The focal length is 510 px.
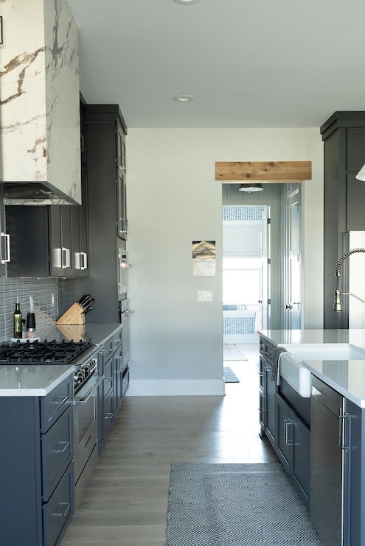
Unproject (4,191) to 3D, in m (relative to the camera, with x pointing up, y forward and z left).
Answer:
(0.42, 2.70, 0.93)

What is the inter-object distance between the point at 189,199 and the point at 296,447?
3430 mm

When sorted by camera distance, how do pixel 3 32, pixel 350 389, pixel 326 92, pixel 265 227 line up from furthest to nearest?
pixel 265 227
pixel 326 92
pixel 3 32
pixel 350 389

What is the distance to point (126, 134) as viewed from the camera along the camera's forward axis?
5.69 metres

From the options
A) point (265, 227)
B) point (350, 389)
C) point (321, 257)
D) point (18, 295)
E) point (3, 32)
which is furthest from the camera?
point (265, 227)

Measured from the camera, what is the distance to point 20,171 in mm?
2505

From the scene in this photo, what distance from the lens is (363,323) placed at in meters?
5.12

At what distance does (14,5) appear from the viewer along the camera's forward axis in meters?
2.52

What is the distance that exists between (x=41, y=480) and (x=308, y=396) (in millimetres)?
1276

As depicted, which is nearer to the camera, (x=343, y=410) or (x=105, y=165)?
(x=343, y=410)

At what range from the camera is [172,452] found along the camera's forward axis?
3817 mm

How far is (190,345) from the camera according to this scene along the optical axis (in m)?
5.69

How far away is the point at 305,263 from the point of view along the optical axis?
220 inches

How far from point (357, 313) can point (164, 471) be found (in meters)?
2.68

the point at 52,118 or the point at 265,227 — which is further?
the point at 265,227

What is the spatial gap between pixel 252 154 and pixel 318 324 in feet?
6.57

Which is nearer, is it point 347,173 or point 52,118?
point 52,118

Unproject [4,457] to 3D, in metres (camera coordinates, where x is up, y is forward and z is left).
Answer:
(-0.75, 2.04, 0.72)

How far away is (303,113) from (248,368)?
3659 millimetres

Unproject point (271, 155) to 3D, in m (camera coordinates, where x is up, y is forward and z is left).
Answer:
(1.28, 5.68, -0.98)

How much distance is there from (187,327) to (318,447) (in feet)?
11.2

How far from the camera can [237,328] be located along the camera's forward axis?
9713 millimetres

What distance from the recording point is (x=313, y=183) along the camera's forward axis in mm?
5645
